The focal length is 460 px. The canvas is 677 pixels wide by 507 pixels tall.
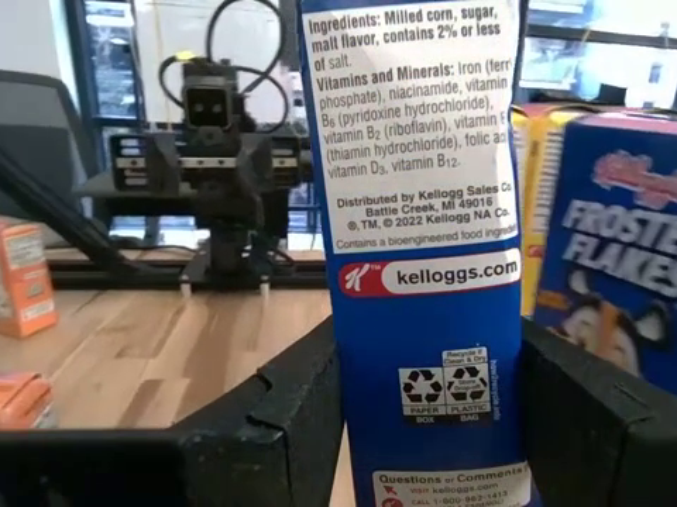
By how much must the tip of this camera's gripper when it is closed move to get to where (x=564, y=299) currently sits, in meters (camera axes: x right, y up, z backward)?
(0.048, 0.004, -0.028)

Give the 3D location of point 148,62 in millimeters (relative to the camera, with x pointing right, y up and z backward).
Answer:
(-1158, 1179, -2945)

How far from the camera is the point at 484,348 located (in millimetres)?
83

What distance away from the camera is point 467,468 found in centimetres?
8.7

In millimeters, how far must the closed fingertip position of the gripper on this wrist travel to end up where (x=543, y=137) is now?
139

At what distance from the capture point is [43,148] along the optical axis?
1.490 metres

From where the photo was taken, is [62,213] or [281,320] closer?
[281,320]

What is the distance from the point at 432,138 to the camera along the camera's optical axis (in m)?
0.078

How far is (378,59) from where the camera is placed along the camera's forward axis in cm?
7.7

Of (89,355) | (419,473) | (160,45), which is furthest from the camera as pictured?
(160,45)

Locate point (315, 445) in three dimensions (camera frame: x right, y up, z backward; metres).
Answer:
(-0.004, -0.032, -0.076)

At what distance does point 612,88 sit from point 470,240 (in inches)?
95.06

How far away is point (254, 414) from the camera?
0.063 metres

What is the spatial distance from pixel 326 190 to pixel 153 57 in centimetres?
328.5

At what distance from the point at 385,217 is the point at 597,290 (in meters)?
0.077

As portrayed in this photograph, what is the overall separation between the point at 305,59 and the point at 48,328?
0.598m

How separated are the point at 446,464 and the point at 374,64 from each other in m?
0.076

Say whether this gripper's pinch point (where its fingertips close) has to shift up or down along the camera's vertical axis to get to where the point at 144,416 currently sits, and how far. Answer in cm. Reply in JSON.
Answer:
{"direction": "down", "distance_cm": 12.4}

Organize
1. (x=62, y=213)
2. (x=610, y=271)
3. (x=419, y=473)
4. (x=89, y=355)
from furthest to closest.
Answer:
(x=62, y=213), (x=89, y=355), (x=610, y=271), (x=419, y=473)

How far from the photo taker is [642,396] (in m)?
0.061

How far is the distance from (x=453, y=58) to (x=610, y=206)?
7.0 centimetres

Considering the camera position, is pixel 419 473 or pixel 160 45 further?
pixel 160 45

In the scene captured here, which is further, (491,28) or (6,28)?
(6,28)

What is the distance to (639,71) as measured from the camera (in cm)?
336.2

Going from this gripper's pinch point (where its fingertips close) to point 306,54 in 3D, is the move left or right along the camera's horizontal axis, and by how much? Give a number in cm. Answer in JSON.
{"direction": "left", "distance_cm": 2.8}

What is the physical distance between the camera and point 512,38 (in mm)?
75

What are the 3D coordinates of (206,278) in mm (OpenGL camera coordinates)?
(-184, -35, -670)
